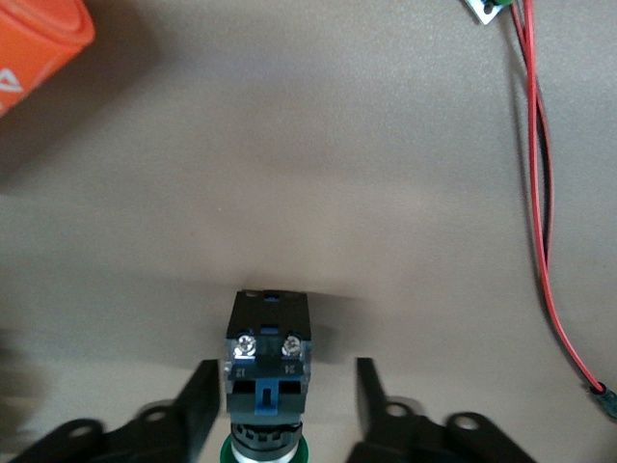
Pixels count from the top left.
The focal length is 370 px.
From where the camera stands, is point (450, 361) or point (417, 167) closer? Answer in a sentence.
From the camera's viewpoint, the closer of point (450, 361) and point (417, 167) is point (417, 167).
Say the depth of point (86, 262). Answer in a sentence.
The camera's distance to point (86, 262) comes out to 14.5 cm.
Estimate the camera's range to point (483, 66). Answer in a sentence.
Point (483, 66) sits 12.4 cm from the camera.
Which of point (185, 345) and point (249, 449) is at the front, depth-wise? Answer in a sentence.
The nearer to the camera, of point (185, 345) and point (249, 449), is point (249, 449).
How much distance separates the camera from point (186, 15)? Answer in a sentence.
From the viewpoint of this photo, point (186, 15) is 11.2 cm away.
how far is it point (86, 262) to point (417, 167)
Answer in a sentence.
The actual distance between point (86, 262) and point (417, 167) is close to 13.3 cm.
